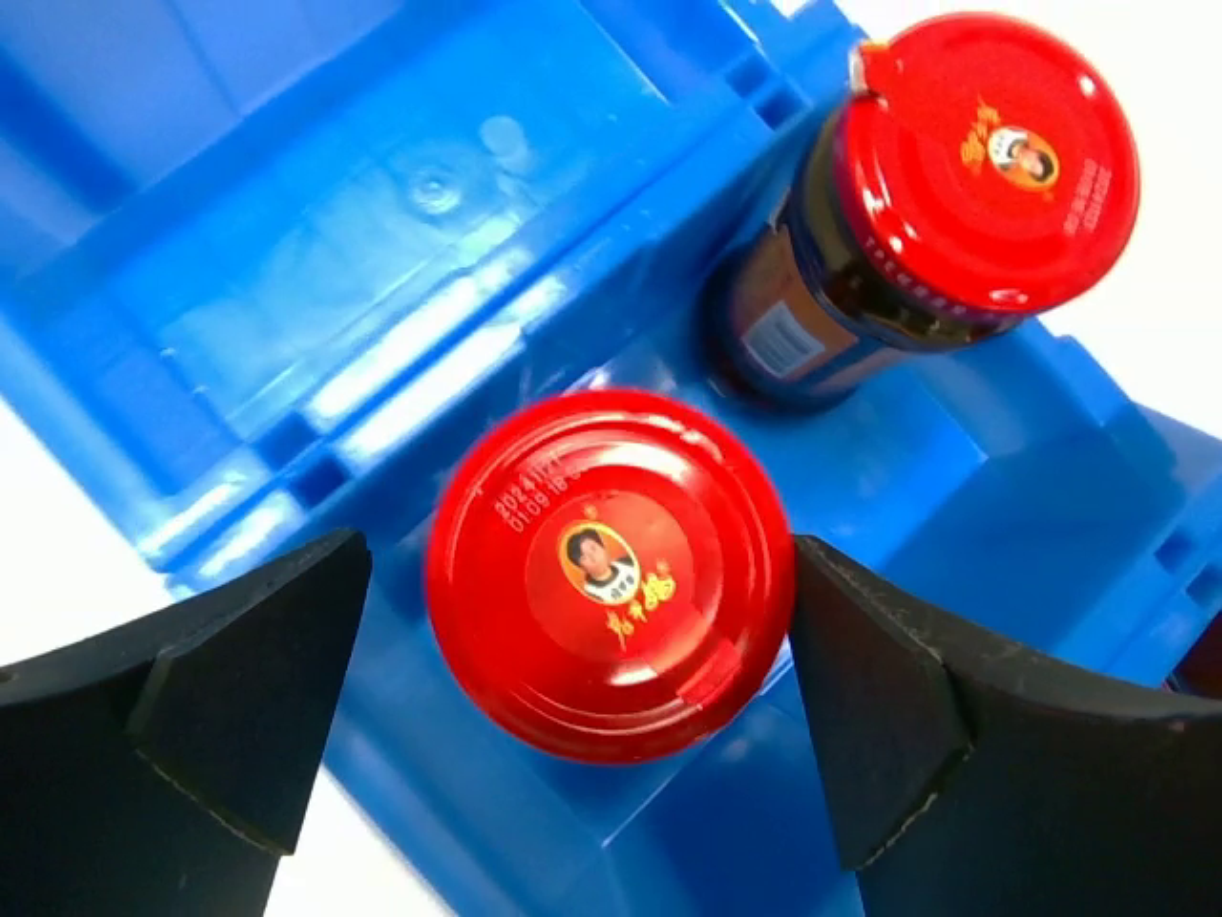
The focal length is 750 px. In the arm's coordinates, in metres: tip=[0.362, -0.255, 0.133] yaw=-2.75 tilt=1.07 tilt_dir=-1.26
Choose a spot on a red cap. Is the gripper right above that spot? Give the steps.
Red cap: at (613, 545)
Going straight down, the gripper lands at: (569, 550)
Gap right in the picture ≈ 0.005 m
Gap up in the picture ≈ 0.000 m
Picture right, in the arm's axes = (cos(yaw), sin(yaw)) = (cos(-2.75), sin(-2.75)) = (-0.924, -0.382)
Picture up, in the arm's axes = (-sin(yaw), cos(yaw)) = (0.382, -0.924)
Move = gap right × picture right + gap up × picture up = 0.005 × (-0.924, -0.382) + 0.000 × (0.382, -0.924) = (-0.005, -0.002) m
Goal = tip + move = (0.362, -0.255) + (-0.005, -0.002) = (0.357, -0.257) m
Length of the move = √((-0.005)² + (-0.002)²) = 0.005 m
Lined up (within 0.02 m)? 0.005 < 0.02, so yes
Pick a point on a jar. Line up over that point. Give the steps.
Jar: at (961, 199)
Going straight down, the gripper lands at: (569, 550)
Gap right in the picture ≈ 0.075 m
Gap up in the picture ≈ 0.069 m
Picture right, in the arm's axes = (cos(yaw), sin(yaw)) = (cos(-2.75), sin(-2.75)) = (-0.924, -0.382)
Picture up, in the arm's axes = (-sin(yaw), cos(yaw)) = (0.382, -0.924)
Move = gap right × picture right + gap up × picture up = 0.075 × (-0.924, -0.382) + 0.069 × (0.382, -0.924) = (-0.043, -0.092) m
Goal = tip + move = (0.362, -0.255) + (-0.043, -0.092) = (0.319, -0.347) m
Length of the move = √((-0.043)² + (-0.092)²) = 0.102 m
Lined up already (within 0.02 m)? 0.102 ≥ 0.02, so no
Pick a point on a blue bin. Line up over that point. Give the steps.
Blue bin: at (316, 234)
Going straight down, the gripper lands at: (569, 550)
Gap right in the picture ≈ -0.082 m
Gap up in the picture ≈ 0.118 m
Picture right, in the arm's axes = (cos(yaw), sin(yaw)) = (cos(-2.75), sin(-2.75)) = (-0.924, -0.382)
Picture up, in the arm's axes = (-sin(yaw), cos(yaw)) = (0.382, -0.924)
Move = gap right × picture right + gap up × picture up = -0.082 × (-0.924, -0.382) + 0.118 × (0.382, -0.924) = (0.121, -0.078) m
Goal = tip + move = (0.362, -0.255) + (0.121, -0.078) = (0.483, -0.333) m
Length of the move = √(0.121² + (-0.078)²) = 0.144 m
Lined up already (within 0.02 m)? 0.144 ≥ 0.02, so no
